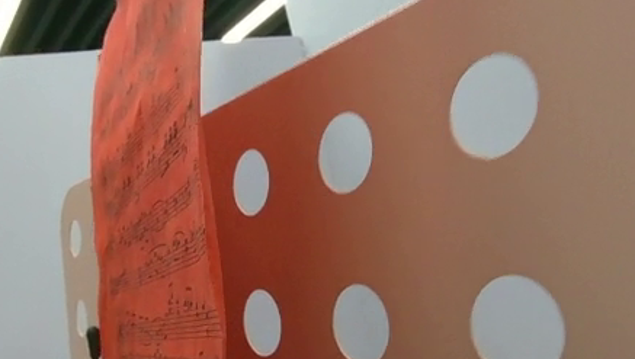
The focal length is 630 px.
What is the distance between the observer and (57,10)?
2954mm

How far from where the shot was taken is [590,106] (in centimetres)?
11.2

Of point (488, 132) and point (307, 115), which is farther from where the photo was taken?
point (307, 115)

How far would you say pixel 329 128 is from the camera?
0.552 feet

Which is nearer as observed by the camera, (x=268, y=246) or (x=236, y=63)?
(x=268, y=246)

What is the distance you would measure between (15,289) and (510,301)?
639 mm

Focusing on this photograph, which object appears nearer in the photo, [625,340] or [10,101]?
[625,340]

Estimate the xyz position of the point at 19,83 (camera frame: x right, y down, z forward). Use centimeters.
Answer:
(-34.2, -11.1, 69.7)

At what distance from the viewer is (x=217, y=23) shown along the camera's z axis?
3360 mm

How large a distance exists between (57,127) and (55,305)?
0.207 metres

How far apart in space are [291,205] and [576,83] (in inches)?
3.49

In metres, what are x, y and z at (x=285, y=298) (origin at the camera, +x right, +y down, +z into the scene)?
(-0.010, 0.035, 0.186)

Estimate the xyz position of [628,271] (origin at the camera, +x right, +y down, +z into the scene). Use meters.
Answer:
(0.050, 0.015, 0.107)

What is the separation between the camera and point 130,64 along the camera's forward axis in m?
0.173

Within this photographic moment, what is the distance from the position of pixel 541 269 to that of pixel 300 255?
75mm

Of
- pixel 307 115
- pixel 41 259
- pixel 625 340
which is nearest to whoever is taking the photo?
pixel 625 340

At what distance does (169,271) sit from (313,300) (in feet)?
0.144

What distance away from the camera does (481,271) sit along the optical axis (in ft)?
0.425

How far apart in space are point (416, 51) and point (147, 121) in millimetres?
68

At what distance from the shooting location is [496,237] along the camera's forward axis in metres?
0.127

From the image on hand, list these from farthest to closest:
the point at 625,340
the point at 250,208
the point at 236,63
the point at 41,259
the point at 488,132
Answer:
the point at 236,63 > the point at 41,259 > the point at 250,208 > the point at 488,132 > the point at 625,340

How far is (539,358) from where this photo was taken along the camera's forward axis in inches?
4.68

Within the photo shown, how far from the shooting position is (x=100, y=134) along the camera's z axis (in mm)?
196
